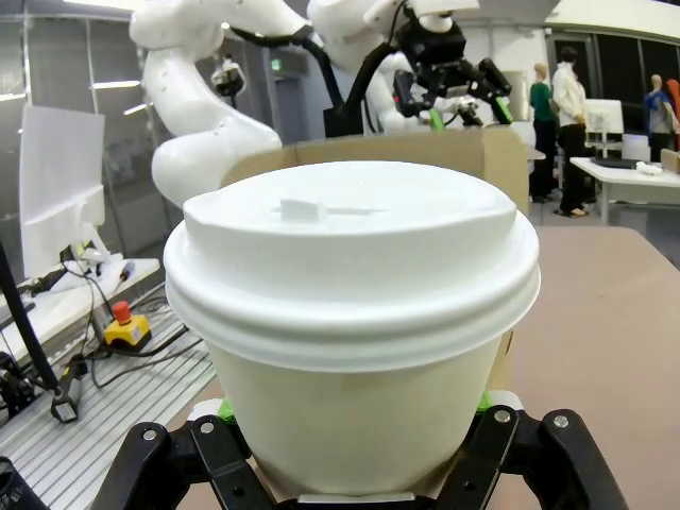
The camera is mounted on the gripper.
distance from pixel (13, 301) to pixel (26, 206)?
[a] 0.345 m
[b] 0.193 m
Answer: [a]
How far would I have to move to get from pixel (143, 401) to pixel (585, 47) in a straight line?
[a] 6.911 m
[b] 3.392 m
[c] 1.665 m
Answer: [a]
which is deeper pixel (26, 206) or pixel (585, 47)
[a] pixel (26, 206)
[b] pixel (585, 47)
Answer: [b]
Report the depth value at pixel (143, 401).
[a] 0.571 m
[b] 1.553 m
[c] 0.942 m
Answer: [a]
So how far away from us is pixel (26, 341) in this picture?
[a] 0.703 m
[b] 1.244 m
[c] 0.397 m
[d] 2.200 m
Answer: [c]
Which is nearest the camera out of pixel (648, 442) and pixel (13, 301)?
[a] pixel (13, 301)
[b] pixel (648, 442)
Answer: [b]
